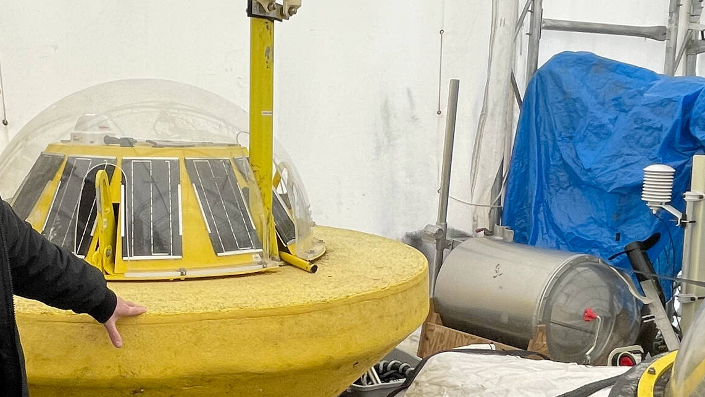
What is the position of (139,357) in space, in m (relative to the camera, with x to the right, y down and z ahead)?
(-0.48, 0.35, 1.55)

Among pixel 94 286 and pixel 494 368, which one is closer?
pixel 94 286

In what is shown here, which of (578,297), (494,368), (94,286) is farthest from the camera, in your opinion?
(578,297)

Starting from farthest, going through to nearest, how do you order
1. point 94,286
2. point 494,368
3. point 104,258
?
point 494,368 → point 104,258 → point 94,286

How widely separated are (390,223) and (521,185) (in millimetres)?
920

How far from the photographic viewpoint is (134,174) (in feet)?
6.34

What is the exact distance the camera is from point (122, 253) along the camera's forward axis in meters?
1.84

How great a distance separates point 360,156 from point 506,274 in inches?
49.6

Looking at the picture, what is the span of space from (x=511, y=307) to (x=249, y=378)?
7.52 ft

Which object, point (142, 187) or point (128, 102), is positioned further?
point (128, 102)

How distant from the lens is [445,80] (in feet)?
16.0

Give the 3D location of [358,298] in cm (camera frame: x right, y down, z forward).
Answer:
(1, 25, 178)

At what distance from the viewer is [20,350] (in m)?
1.19

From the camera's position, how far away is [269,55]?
2.06 m

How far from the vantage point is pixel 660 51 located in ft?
20.0

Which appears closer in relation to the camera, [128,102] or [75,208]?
[75,208]

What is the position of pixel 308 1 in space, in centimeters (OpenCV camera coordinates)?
(-26, -113, 425)

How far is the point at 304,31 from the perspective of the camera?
167 inches

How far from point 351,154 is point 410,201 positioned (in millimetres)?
576

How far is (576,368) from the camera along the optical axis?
2.36 m

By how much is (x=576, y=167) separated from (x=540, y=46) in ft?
4.16

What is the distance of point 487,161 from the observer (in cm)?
490

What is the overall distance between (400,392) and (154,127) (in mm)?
1225
